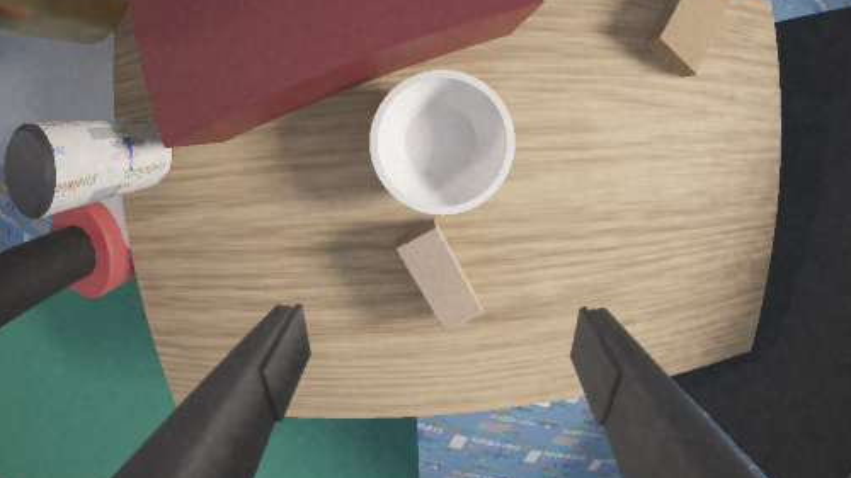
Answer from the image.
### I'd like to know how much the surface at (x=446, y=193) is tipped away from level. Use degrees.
roughly 57 degrees

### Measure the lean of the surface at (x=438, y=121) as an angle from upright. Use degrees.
roughly 90 degrees

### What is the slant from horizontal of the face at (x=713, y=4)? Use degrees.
roughly 0 degrees

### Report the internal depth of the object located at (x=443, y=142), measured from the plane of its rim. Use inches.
roughly 1.0 in

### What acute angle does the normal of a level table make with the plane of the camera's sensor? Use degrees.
roughly 75 degrees

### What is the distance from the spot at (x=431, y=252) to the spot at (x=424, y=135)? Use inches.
roughly 3.1 in

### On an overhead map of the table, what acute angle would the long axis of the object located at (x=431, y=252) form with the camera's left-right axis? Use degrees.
roughly 62 degrees

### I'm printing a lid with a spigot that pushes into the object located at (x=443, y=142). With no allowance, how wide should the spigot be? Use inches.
roughly 3.2 in

